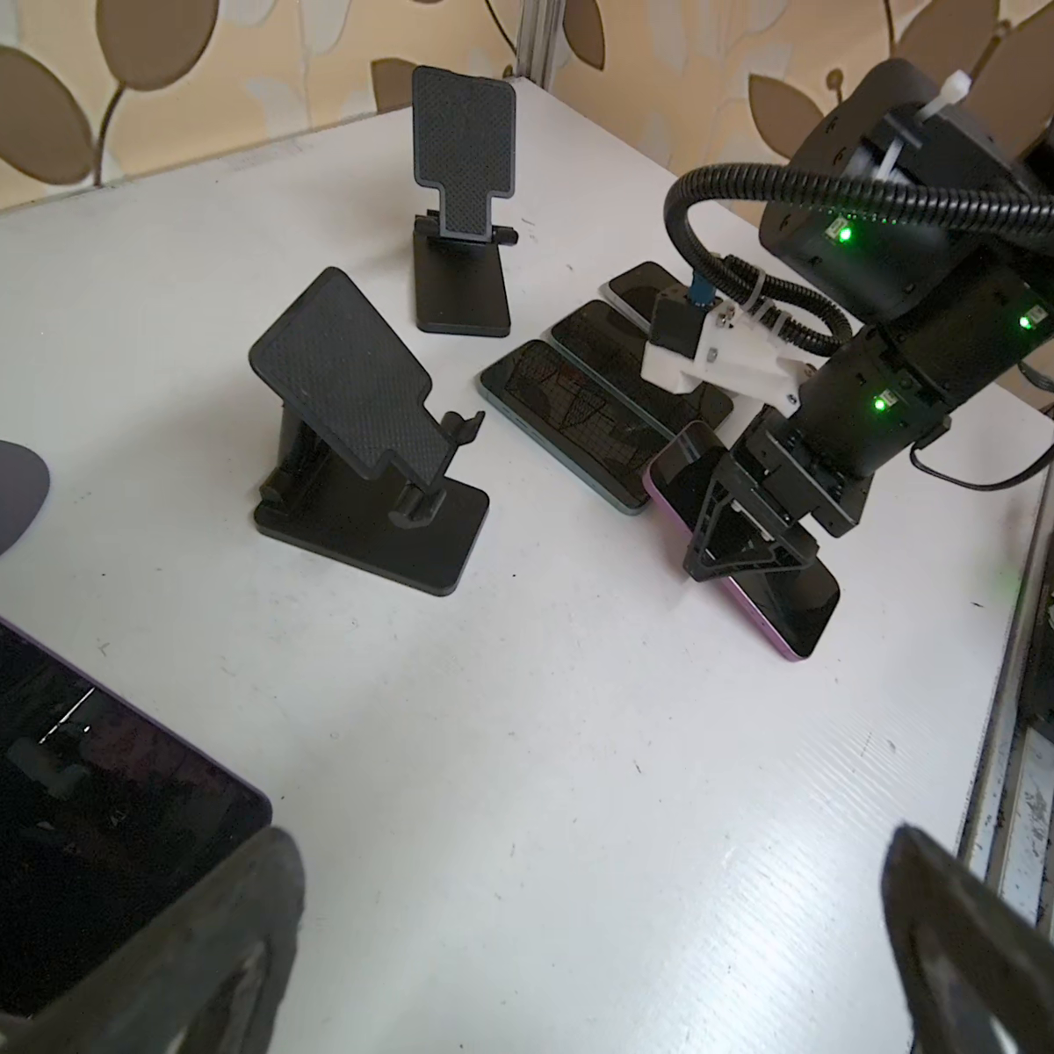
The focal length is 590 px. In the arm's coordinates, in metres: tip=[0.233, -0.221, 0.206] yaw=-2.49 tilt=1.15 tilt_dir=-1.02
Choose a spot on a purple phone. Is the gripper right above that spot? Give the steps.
Purple phone: pixel (789, 598)
Where the gripper would land: (485, 966)
Offset right in the image ≈ 0.170 m
Offset up in the image ≈ 0.177 m
Image right, in the arm's axes = (cos(yaw), sin(yaw)) = (cos(-2.49), sin(-2.49)) = (-0.795, -0.606)
Image up, in the arm's axes = (-sin(yaw), cos(yaw)) = (0.606, -0.795)
Move = offset right × image right + offset up × image up = 0.170 × (-0.795, -0.606) + 0.177 × (0.606, -0.795) = (-0.028, -0.244) m
Target = tip + move = (0.233, -0.221) + (-0.028, -0.244) = (0.205, -0.465) m
Length of the move = √((-0.028)² + (-0.244)²) = 0.246 m
Lined up (within 0.02 m)? 0.246 ≥ 0.02, so no
